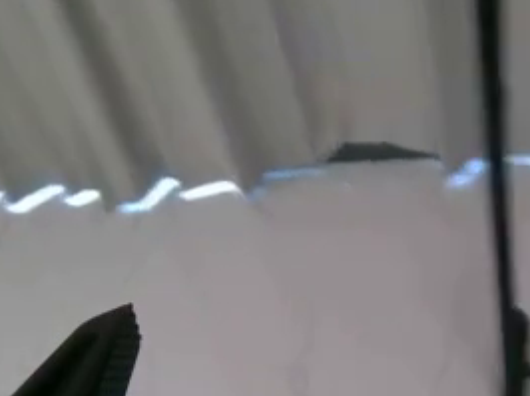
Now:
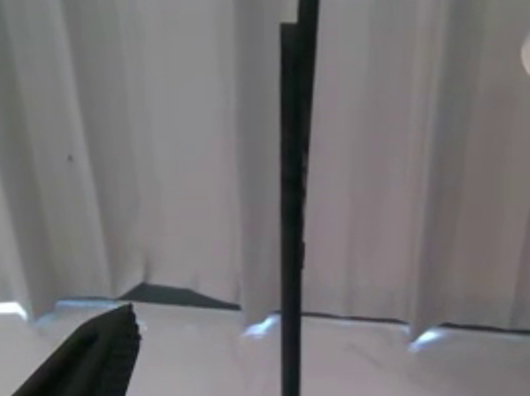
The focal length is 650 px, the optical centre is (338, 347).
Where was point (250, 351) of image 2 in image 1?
[456, 203]
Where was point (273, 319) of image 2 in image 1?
[479, 167]
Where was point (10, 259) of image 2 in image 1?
[217, 139]
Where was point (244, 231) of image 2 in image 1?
[438, 72]
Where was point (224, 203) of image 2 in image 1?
[414, 44]
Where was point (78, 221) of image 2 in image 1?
[272, 91]
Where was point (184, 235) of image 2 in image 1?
[376, 87]
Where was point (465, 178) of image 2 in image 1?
out of view
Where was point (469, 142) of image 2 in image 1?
out of view
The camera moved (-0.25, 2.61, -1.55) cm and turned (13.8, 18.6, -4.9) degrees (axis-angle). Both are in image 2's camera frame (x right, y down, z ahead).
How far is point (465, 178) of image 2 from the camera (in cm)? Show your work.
Same point in image 1: out of view, so can't triangulate
Depth ≈ 143.5 cm
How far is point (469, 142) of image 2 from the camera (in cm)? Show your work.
Same point in image 1: out of view, so can't triangulate
Depth ≈ 139.2 cm
